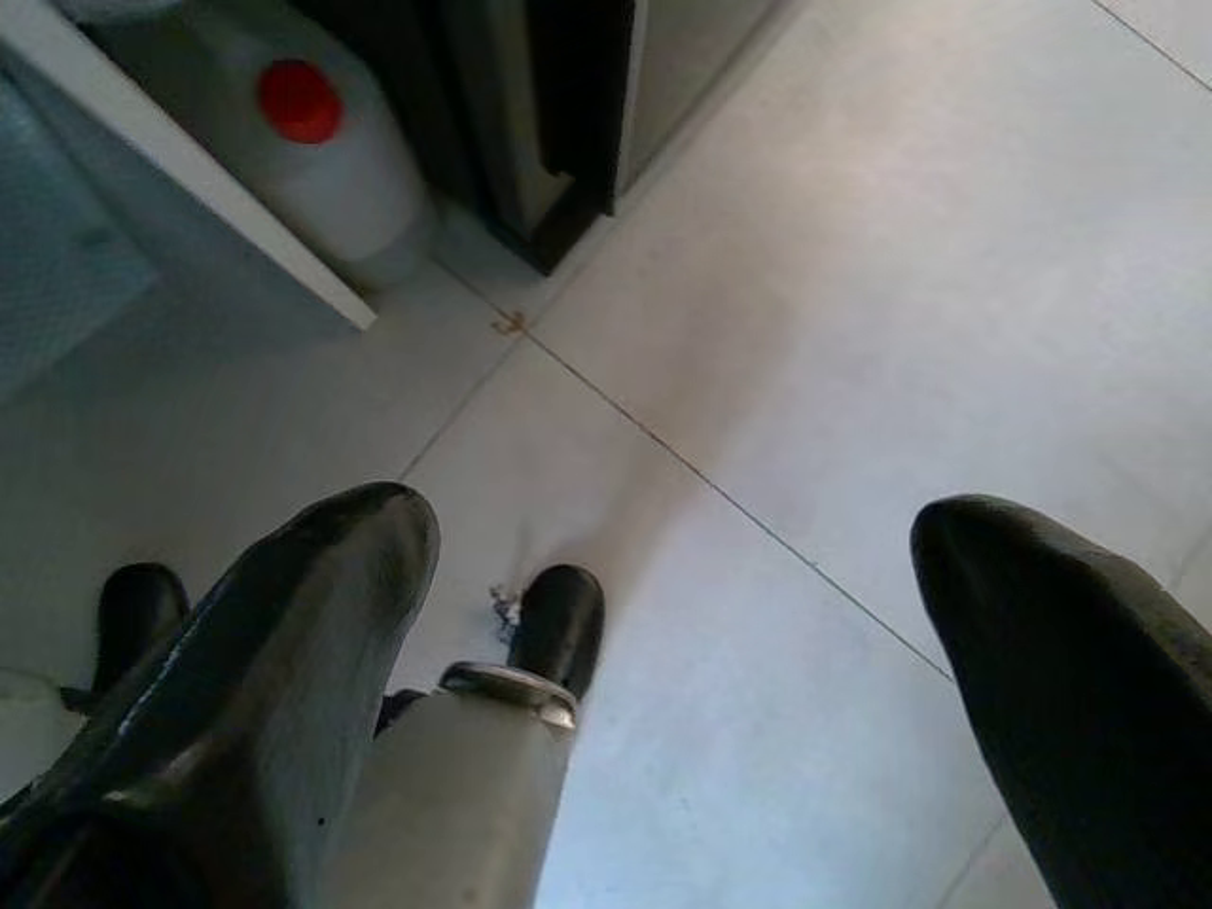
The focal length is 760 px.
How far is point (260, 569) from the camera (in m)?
0.070
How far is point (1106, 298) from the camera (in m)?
0.695
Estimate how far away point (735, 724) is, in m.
0.646
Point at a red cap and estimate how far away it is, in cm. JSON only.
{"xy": [311, 131], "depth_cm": 43.3}
